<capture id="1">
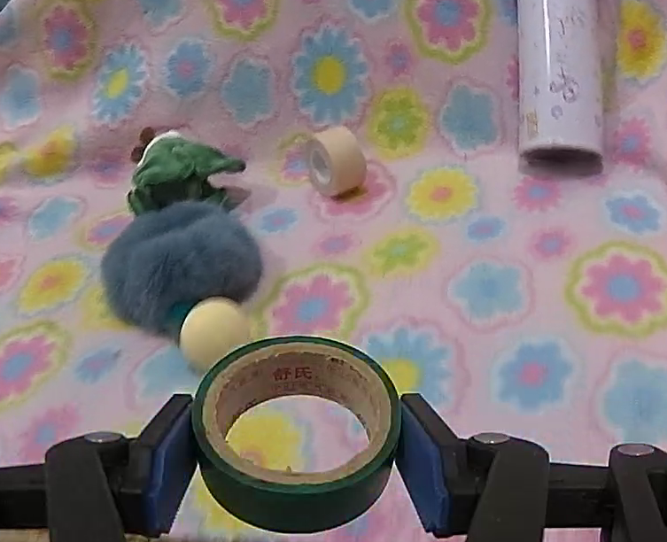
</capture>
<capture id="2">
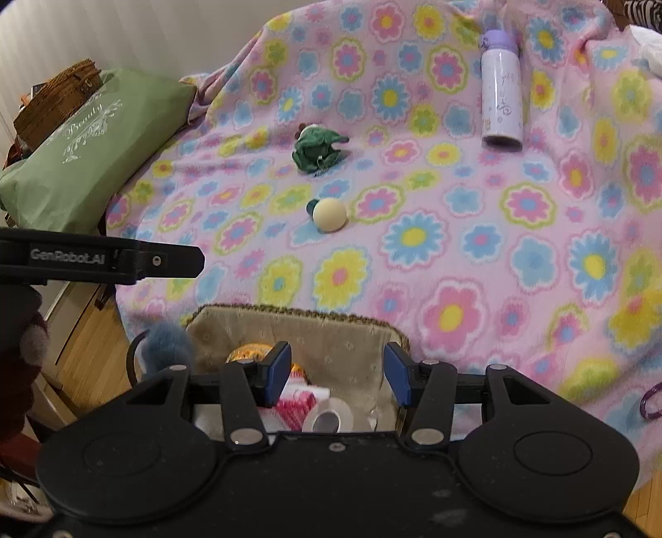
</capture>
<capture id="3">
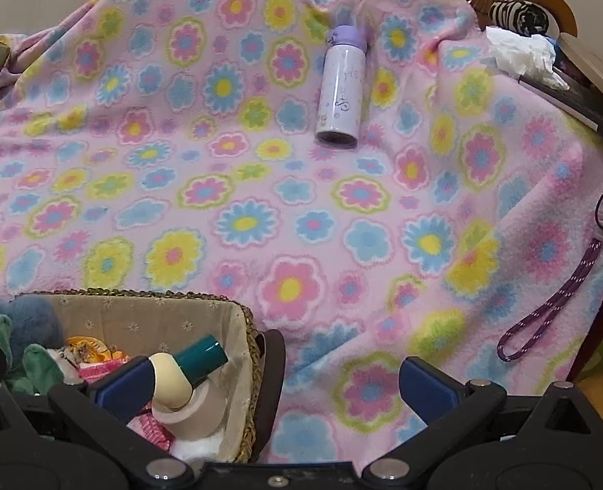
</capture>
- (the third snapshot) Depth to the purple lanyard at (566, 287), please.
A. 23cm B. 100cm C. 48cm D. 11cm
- A
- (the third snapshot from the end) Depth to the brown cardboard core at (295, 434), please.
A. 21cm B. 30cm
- B
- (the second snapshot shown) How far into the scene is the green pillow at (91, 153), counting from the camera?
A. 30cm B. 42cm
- B
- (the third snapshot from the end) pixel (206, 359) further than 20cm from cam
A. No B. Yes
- B
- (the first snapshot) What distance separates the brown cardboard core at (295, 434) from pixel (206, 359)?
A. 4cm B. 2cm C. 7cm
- C
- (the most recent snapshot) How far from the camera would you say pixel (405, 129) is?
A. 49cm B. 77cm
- A
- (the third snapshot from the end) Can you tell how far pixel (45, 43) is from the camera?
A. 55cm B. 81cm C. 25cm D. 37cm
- A
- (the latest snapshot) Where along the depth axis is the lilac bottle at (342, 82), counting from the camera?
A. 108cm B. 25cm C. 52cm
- C
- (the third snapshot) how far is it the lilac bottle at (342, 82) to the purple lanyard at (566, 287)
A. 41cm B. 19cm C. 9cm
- A
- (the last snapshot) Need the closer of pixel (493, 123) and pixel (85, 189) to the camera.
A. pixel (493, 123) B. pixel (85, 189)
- A
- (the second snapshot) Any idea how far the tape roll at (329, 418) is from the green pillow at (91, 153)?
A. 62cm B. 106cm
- A
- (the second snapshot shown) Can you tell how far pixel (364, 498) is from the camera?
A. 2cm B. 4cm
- B
